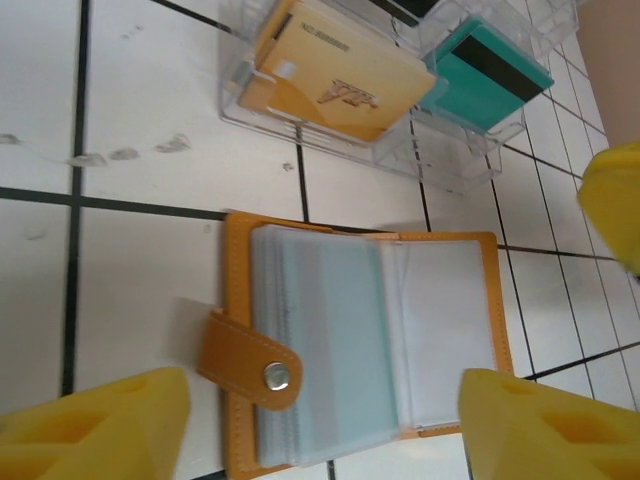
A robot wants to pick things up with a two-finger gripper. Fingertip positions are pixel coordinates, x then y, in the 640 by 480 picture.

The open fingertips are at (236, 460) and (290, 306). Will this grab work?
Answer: Yes

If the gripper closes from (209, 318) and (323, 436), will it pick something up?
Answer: No

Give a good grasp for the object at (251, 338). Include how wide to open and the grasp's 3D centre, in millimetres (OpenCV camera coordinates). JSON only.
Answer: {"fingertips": [[216, 428], [273, 314]], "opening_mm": 45, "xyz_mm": [-26, 45, 143]}

